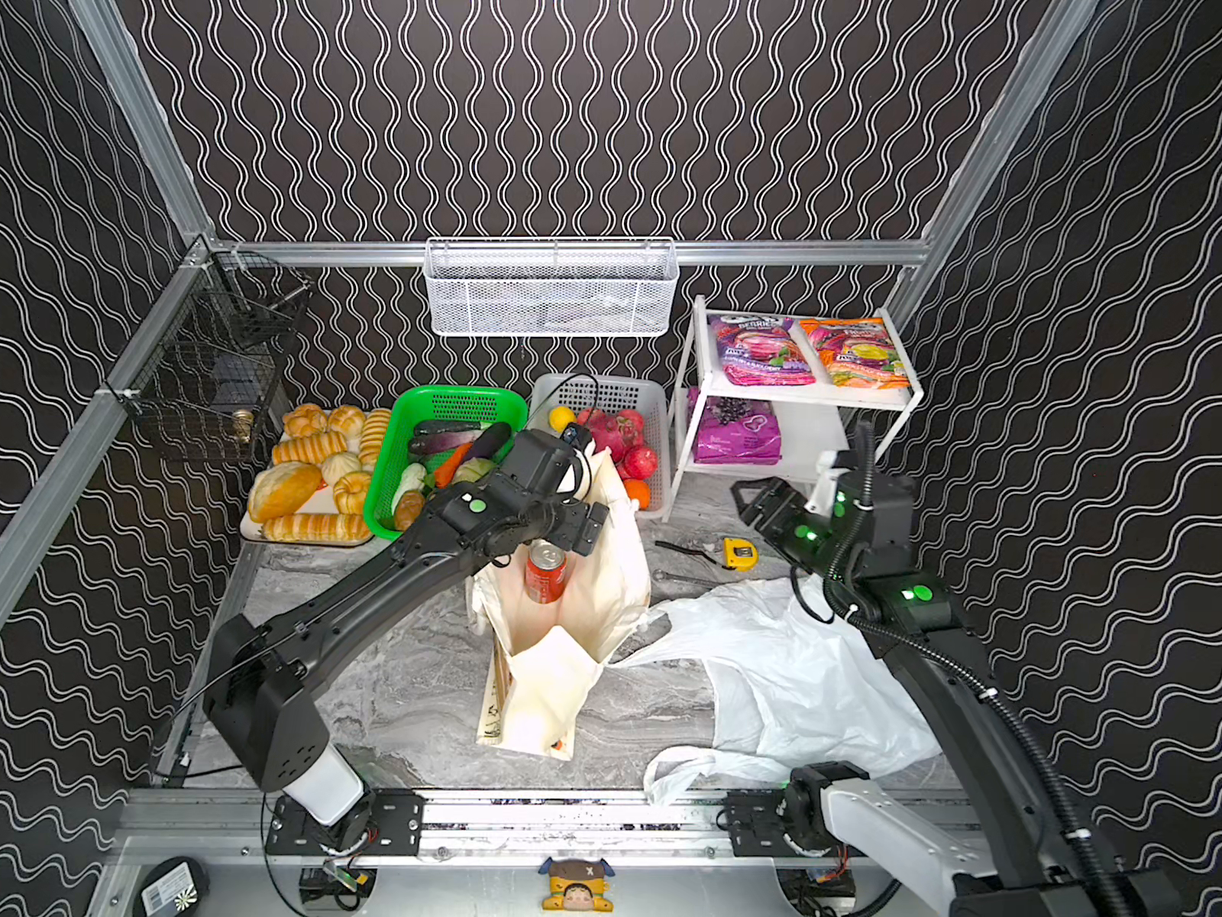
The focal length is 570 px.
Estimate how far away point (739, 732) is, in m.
0.83
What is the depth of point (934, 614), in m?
0.50
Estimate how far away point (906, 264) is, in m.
0.96
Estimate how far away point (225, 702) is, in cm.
45.1
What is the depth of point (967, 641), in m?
0.49
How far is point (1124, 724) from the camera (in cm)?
62.9
